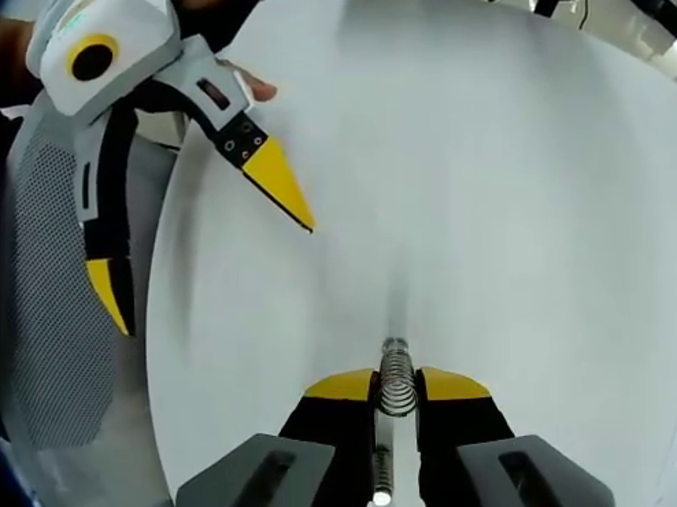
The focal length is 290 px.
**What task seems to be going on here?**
A metal spring is being handled with a gripper over a white table.

**How far does the spring @ column 399, row 385 lie from the point of view of this shot?**
approximately 4 inches

**Okay, the surface at column 355, row 288 versus the surface at column 170, row 177: which one's closer to the camera?**
the surface at column 355, row 288

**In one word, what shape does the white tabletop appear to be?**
Round

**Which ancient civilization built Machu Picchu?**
Machu Picchu was built by the Inca.

**How much distance separates the camera from the surface at column 403, row 213?**
approximately 8 inches

**Give the depth of the surface at column 171, row 395 relative to the camera.**
approximately 8 inches

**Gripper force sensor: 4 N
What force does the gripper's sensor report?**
The gripper's sensor reports a force of 4 N.

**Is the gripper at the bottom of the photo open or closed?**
Nearly closed, around an object

